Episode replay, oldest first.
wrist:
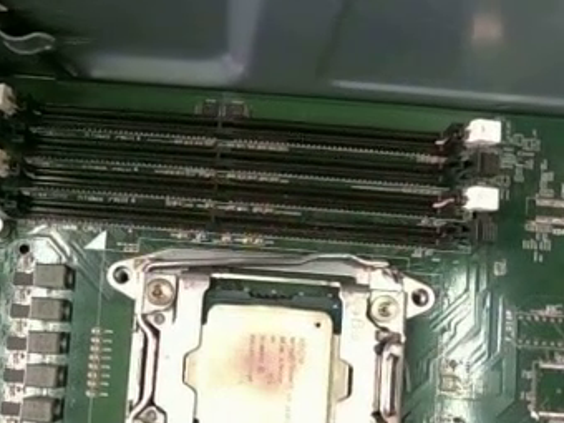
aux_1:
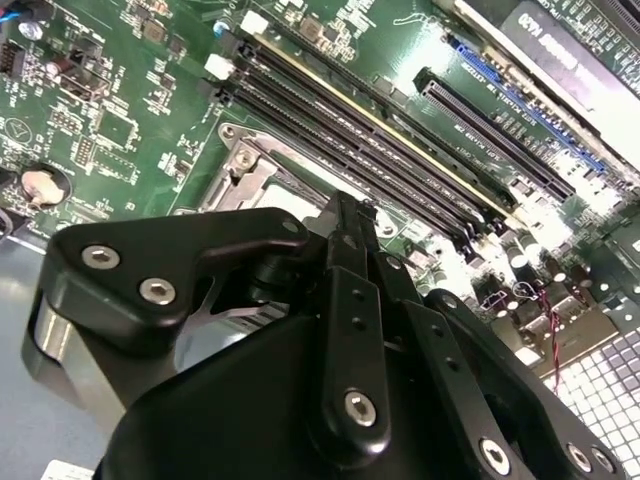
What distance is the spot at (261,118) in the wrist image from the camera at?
approximately 218mm
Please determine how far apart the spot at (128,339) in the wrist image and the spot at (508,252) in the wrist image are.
approximately 124mm
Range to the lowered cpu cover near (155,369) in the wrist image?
approximately 193mm
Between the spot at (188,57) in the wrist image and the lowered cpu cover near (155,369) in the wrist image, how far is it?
approximately 96mm
